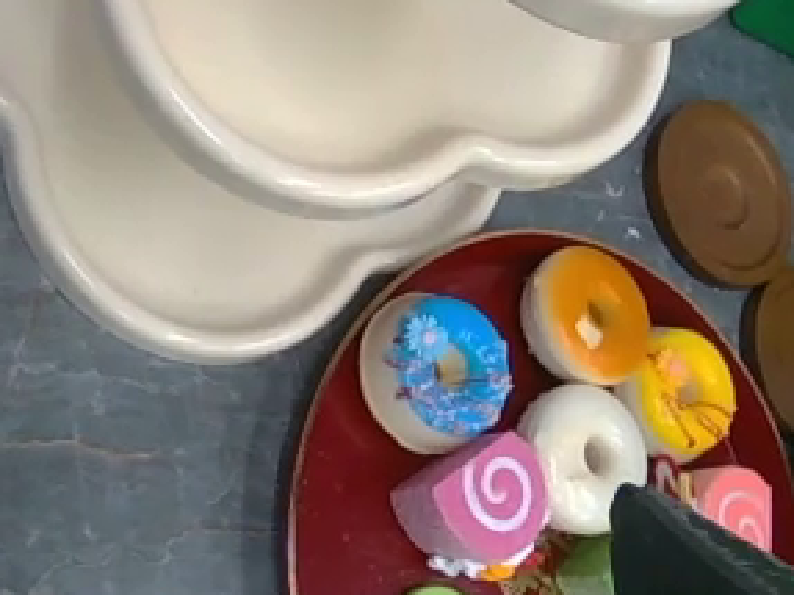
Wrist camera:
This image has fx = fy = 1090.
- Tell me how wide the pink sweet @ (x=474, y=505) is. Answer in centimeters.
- About 6.4 centimeters.
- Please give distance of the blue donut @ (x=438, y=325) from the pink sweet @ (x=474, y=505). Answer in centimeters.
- Somewhere around 7.6 centimeters.
